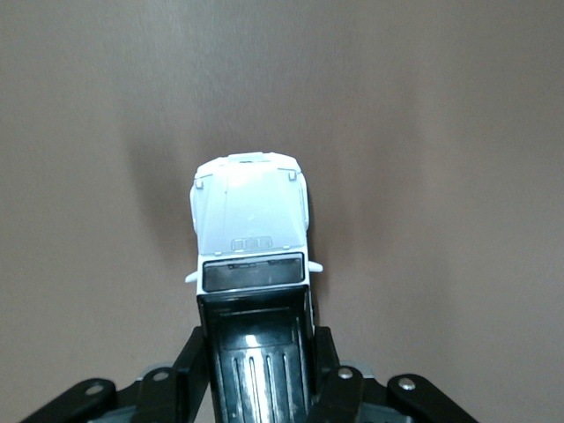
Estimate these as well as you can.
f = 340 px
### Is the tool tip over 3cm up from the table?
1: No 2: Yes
1

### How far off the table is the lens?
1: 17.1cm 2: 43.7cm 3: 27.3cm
1

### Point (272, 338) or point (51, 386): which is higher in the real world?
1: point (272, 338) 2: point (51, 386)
1

